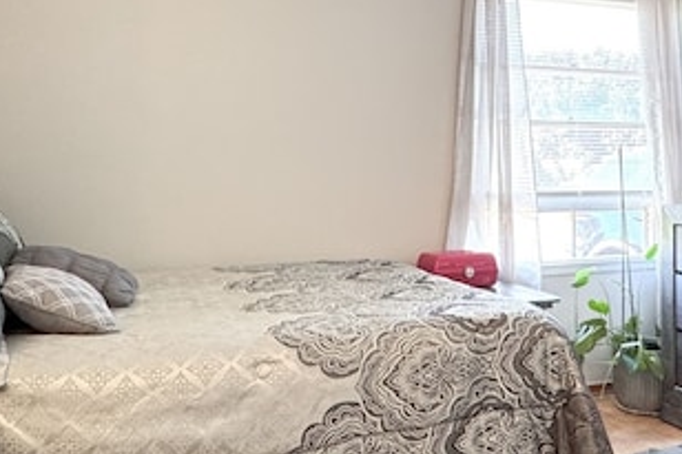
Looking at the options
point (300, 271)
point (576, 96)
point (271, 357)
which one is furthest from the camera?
point (576, 96)

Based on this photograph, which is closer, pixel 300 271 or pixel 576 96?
pixel 300 271

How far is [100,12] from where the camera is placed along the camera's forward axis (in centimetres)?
306

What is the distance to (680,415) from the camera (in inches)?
126

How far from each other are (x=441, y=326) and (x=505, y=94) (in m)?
1.89

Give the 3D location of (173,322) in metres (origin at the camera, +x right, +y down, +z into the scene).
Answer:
(-0.46, 0.27, 2.07)

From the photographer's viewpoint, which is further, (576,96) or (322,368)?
(576,96)

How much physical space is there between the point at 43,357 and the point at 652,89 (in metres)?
3.26

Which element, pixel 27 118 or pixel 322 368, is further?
pixel 27 118

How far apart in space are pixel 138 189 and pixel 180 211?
0.19 m

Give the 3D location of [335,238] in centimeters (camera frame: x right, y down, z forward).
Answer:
(-2, 5, 339)

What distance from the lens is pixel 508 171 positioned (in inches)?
137

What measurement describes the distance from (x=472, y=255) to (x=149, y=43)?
5.53 feet

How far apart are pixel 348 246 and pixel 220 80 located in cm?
95

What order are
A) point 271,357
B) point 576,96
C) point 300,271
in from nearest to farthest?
point 271,357 → point 300,271 → point 576,96

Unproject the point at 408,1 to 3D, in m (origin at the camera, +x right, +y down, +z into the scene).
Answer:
(0.33, -1.09, 3.46)

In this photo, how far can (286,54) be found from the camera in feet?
10.8

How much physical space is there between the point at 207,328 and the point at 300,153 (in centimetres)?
151

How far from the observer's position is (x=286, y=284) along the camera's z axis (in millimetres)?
2649

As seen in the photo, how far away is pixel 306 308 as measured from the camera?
218 cm

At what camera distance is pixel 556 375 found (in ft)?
6.31

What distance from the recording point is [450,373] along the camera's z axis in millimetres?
1858

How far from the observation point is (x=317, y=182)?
11.0 feet
